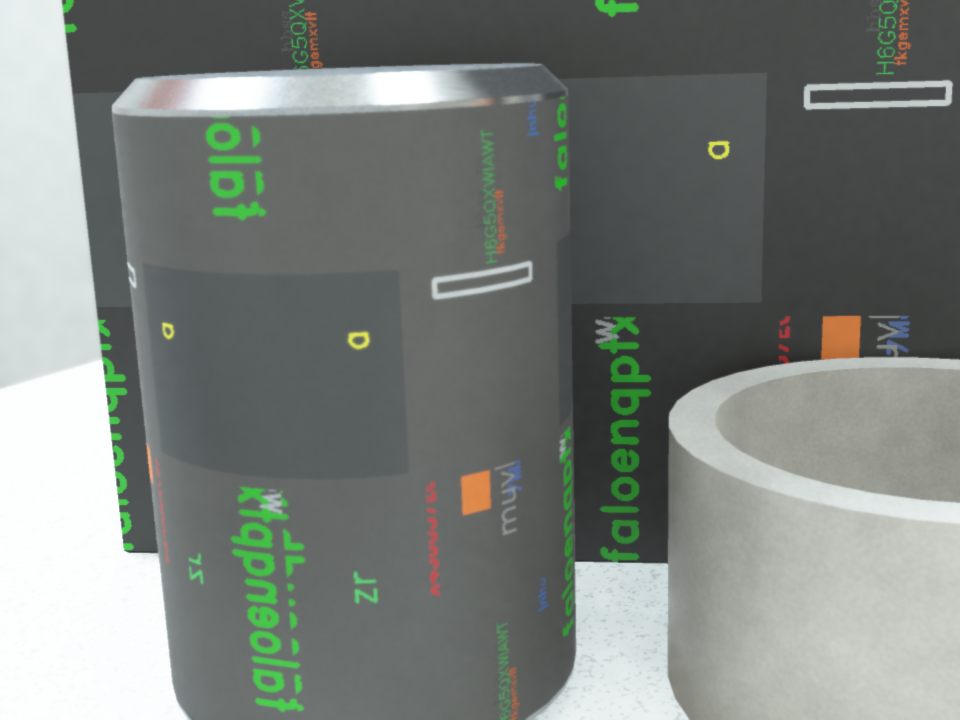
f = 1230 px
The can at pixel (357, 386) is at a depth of 17.7 centimeters.
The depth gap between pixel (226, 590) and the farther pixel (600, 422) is 7.5 centimeters.
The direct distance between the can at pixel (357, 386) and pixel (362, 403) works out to 0.3 centimeters.
